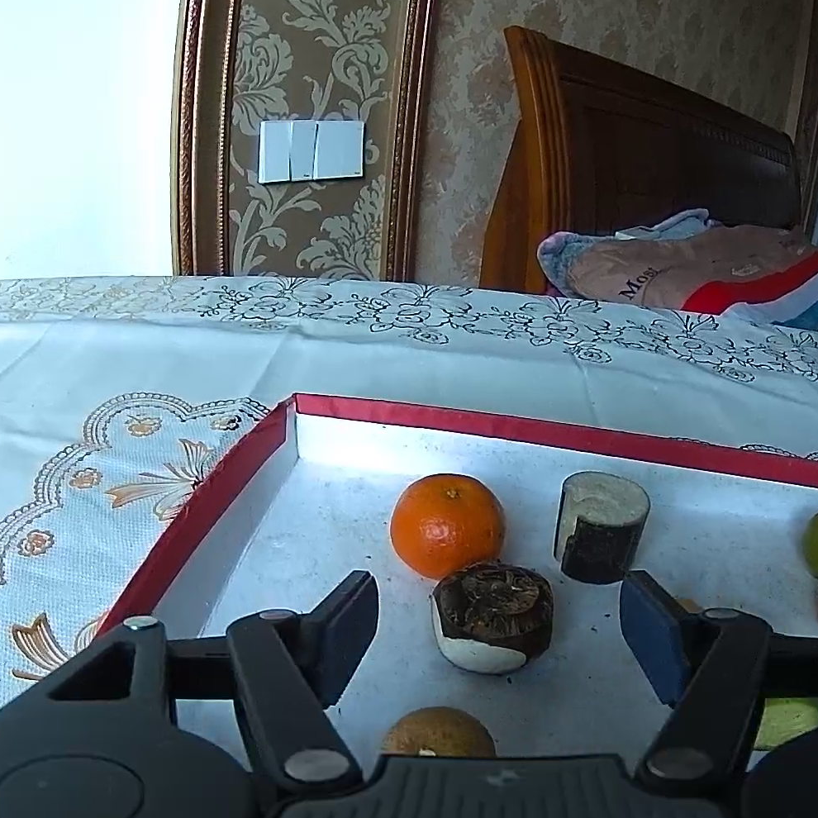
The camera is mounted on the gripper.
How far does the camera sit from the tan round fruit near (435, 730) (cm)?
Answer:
14.8 centimeters
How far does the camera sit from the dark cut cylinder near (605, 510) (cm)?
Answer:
23.1 centimeters
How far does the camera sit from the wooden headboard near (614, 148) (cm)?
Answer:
123.5 centimeters
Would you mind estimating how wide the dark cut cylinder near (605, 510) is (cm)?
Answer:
3.2 centimeters
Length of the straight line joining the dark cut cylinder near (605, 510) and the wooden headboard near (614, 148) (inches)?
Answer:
47.9 inches
